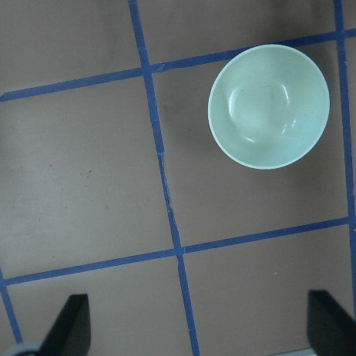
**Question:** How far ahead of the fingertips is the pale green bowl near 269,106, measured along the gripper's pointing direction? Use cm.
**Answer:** 30 cm.

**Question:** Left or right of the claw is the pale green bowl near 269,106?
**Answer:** Right.

